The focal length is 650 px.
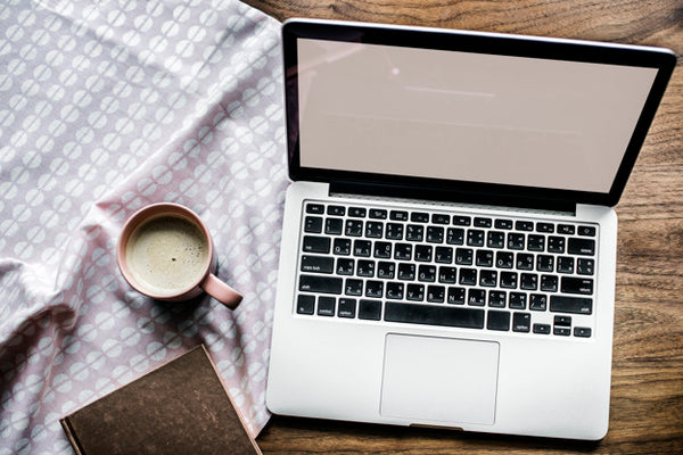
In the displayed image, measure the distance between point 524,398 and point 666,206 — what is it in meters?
0.28

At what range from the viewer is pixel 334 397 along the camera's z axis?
699 millimetres

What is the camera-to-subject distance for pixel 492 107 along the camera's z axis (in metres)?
0.63

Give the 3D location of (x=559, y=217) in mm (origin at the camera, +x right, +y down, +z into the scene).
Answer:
(239, -11, 710)

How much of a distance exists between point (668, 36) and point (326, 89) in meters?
0.44

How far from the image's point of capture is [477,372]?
2.30 ft

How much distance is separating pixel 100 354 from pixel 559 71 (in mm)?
563

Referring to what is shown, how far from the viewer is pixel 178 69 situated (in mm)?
777

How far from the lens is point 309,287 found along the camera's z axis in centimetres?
70

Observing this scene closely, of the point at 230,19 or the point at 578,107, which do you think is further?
the point at 230,19

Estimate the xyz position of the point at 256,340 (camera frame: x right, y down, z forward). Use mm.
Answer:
(-96, 128, 731)

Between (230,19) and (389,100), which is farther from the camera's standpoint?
(230,19)

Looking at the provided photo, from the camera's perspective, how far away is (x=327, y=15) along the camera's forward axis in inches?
30.8

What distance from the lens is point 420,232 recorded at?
711 mm

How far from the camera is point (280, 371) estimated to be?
2.30 ft

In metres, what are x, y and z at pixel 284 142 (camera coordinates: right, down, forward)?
(-0.07, -0.10, 0.77)

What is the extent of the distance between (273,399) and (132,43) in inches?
17.8

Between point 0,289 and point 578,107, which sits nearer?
point 578,107

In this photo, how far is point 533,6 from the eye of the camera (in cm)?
78

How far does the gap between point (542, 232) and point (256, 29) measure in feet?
1.35

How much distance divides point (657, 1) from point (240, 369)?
2.14 feet
